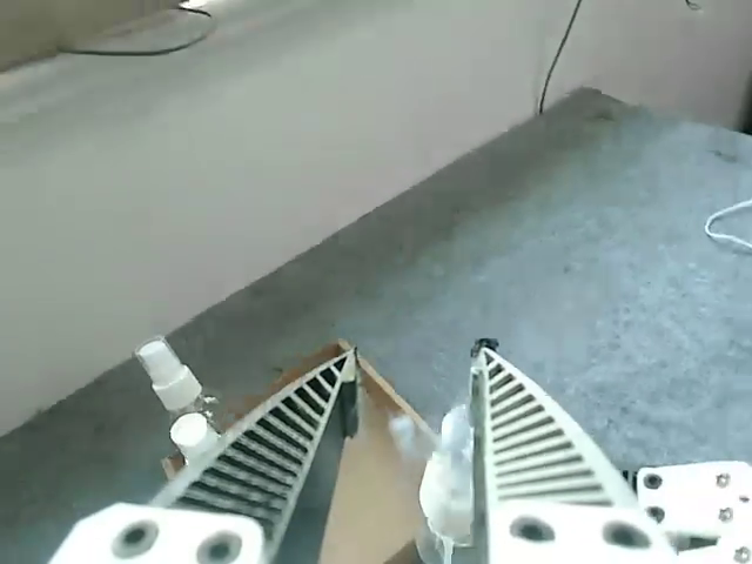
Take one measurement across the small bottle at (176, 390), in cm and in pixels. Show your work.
Physical size ~ 2.2 cm
Edge pixels: (163, 403), (193, 376)
Size in the image = sqrt((193 - 163)**2 + (403 - 376)**2) = 40 px
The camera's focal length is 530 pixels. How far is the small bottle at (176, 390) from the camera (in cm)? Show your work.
Distance = focal length * physical size / size in the image = 530 * 2.2 / 40 = 29.1 cm
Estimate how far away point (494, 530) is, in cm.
7.8
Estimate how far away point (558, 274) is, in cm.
48.1
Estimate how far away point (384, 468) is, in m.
0.374
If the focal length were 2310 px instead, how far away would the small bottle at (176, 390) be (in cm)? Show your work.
Distance = focal length * physical size / size in the image = 2310 * 2.2 / 40 = 127.0 cm
